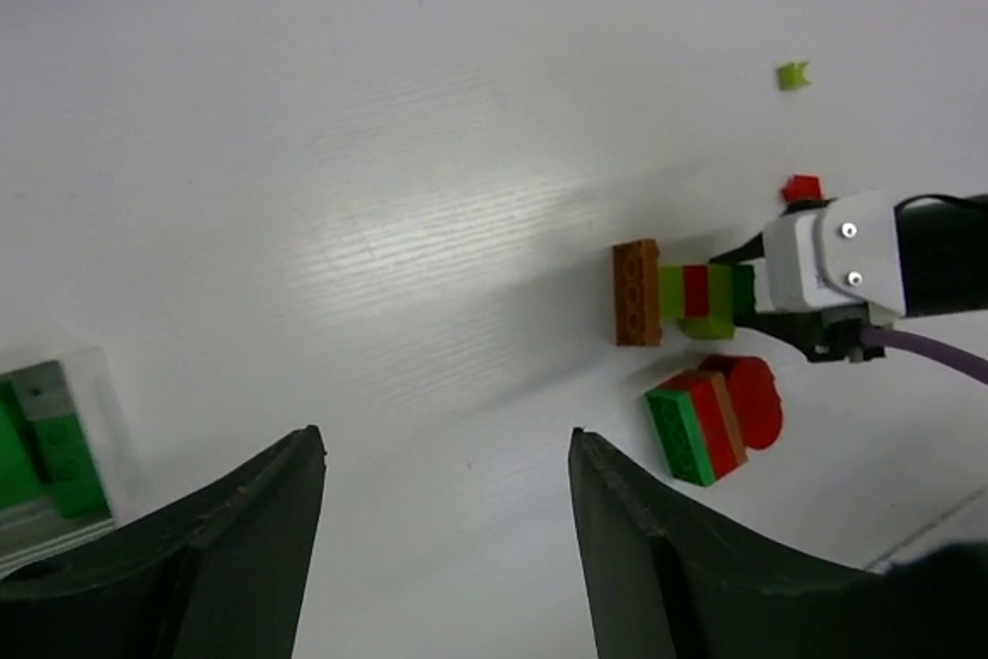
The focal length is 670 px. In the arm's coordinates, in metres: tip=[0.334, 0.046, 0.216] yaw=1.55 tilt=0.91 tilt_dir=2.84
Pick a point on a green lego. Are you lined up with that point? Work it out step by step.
Green lego: at (75, 490)
Going straight down, the gripper lands at: (321, 397)
Error right in the picture ≈ -0.108 m
Error up in the picture ≈ -0.036 m
Picture right, in the arm's axes = (cos(yaw), sin(yaw)) = (cos(1.55), sin(1.55)) = (0.021, 1.000)
Picture up, in the arm's axes = (-sin(yaw), cos(yaw)) = (-1.000, 0.021)
Move = error right × picture right + error up × picture up = -0.108 × (0.021, 1.000) + (-0.036) × (-1.000, 0.021) = (0.034, -0.109) m
Target = tip + move = (0.334, 0.046) + (0.034, -0.109) = (0.368, -0.063) m
Length of the move = √(0.034² + (-0.109)²) = 0.114 m
Lined up (within 0.02 m)? 0.114 ≥ 0.02, so no
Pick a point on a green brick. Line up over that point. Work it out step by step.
Green brick: at (669, 407)
Going straight down, the gripper lands at: (321, 397)
Error right in the picture ≈ 0.210 m
Error up in the picture ≈ -0.011 m
Picture right, in the arm's axes = (cos(yaw), sin(yaw)) = (cos(1.55), sin(1.55)) = (0.021, 1.000)
Picture up, in the arm's axes = (-sin(yaw), cos(yaw)) = (-1.000, 0.021)
Move = error right × picture right + error up × picture up = 0.210 × (0.021, 1.000) + (-0.011) × (-1.000, 0.021) = (0.015, 0.210) m
Target = tip + move = (0.334, 0.046) + (0.015, 0.210) = (0.349, 0.256) m
Length of the move = √(0.015² + 0.210²) = 0.211 m
Lined up already (within 0.02 m)? 0.211 ≥ 0.02, so no
